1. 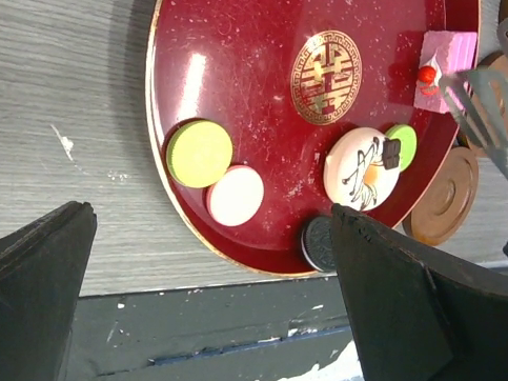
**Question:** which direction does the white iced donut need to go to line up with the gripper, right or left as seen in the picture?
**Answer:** left

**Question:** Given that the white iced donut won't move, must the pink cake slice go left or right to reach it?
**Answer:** left

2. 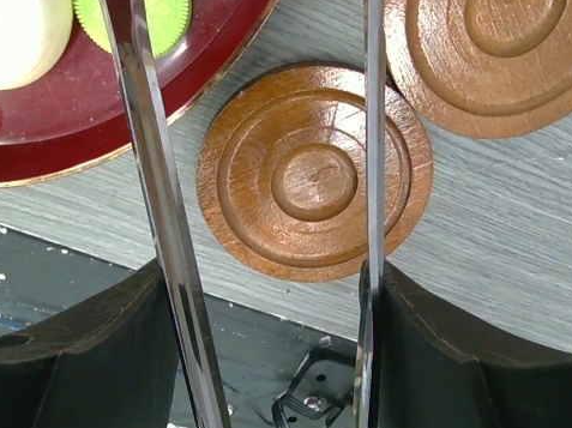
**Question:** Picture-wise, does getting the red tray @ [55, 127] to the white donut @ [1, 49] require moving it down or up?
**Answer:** up

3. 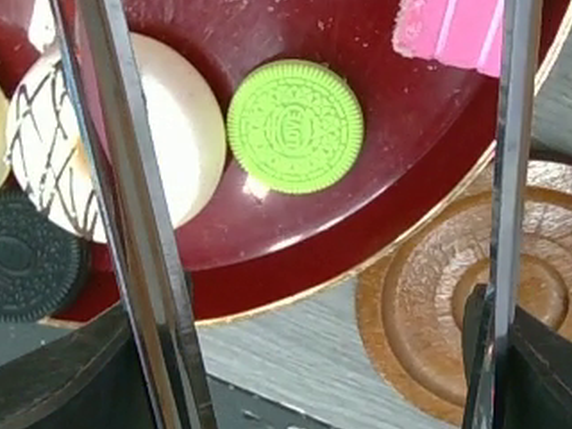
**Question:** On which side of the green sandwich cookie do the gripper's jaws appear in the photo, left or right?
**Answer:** right

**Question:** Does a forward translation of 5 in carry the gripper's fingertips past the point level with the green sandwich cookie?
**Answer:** Yes

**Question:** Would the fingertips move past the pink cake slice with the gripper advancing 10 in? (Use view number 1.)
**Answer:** Yes

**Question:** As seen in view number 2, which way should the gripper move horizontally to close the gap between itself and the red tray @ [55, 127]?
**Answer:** left

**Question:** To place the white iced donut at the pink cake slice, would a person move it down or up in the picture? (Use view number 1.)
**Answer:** up

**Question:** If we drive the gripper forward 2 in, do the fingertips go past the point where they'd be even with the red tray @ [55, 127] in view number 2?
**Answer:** No

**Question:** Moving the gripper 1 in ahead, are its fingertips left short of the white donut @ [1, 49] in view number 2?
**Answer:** Yes

